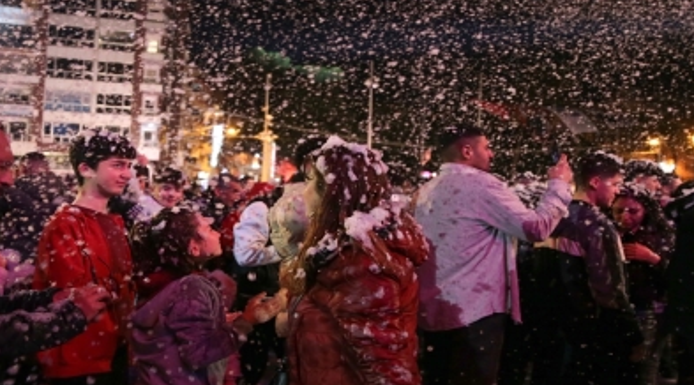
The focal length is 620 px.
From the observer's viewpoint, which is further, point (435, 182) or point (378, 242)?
point (435, 182)

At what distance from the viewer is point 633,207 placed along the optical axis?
227 inches

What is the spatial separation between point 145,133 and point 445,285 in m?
60.8

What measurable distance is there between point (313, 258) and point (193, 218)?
48.5 inches

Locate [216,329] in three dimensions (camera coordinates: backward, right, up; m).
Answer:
(-3.09, -0.66, -0.69)

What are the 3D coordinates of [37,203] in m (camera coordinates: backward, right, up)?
(-5.34, -2.75, -0.10)

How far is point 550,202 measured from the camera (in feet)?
12.7

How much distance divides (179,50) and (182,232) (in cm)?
7059

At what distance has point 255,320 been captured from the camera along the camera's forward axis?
3294 mm

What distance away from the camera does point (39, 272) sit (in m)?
3.20

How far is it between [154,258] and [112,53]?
63.2m

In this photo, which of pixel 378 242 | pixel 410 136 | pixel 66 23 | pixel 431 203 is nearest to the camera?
pixel 378 242

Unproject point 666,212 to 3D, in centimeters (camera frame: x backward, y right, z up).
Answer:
(-540, 262, -17)

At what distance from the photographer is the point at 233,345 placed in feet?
10.4

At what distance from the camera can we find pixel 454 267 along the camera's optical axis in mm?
3933

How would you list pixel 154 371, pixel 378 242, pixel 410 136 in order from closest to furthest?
pixel 378 242 < pixel 154 371 < pixel 410 136

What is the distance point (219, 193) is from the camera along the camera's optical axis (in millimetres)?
8129

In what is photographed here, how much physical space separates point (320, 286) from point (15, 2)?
65622 mm

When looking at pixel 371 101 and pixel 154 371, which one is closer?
pixel 154 371

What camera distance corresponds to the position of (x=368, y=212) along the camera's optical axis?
216 cm

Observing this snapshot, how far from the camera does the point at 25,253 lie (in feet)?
16.9

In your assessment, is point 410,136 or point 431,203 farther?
point 410,136

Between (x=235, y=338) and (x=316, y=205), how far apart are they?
1.29 m
